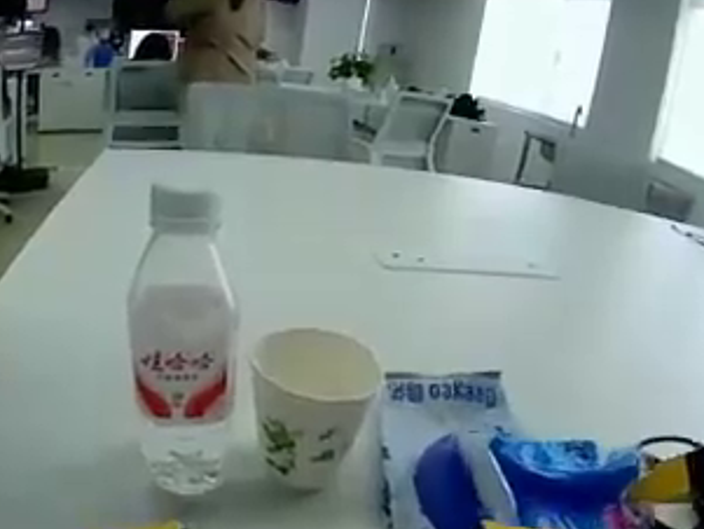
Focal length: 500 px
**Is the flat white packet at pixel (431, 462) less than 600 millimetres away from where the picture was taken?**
Yes

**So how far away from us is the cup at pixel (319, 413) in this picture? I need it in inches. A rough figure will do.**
Roughly 10 inches from the viewpoint.

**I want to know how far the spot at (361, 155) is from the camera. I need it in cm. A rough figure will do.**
It's 282 centimetres away.

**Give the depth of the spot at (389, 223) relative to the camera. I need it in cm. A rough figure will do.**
Maybe 79 centimetres.

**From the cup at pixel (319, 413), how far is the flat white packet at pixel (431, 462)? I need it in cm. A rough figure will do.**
Looks like 10 centimetres.

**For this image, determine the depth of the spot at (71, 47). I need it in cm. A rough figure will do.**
487 centimetres.

